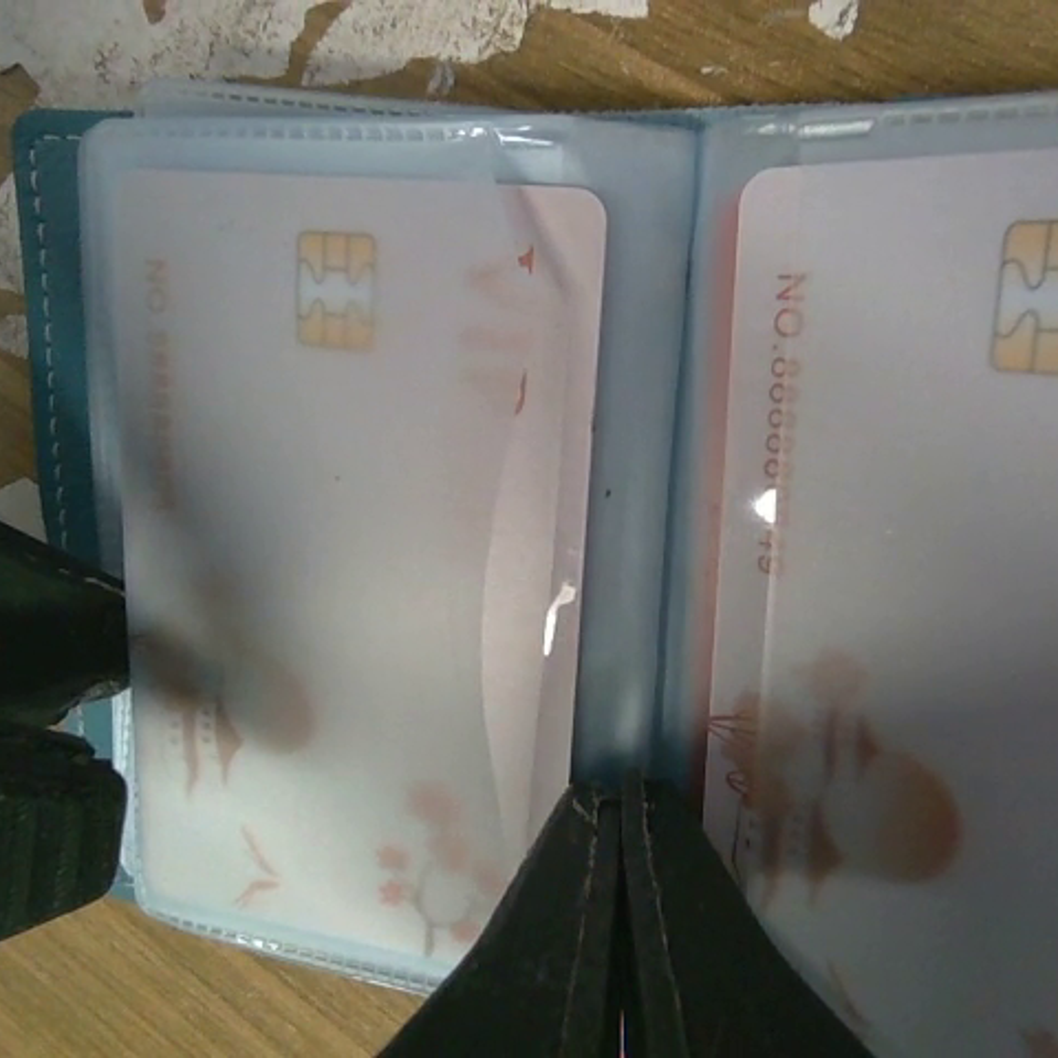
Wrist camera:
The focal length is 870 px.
Determine the length of the pale whitish card at (358, 358).
Answer: approx. 0.087 meters
Depth reading at the white credit card at (1015, 787)?
Answer: approx. 0.071 meters
Tell me the distance from the viewpoint to the pale whitish card at (358, 358).
Answer: approx. 0.086 meters
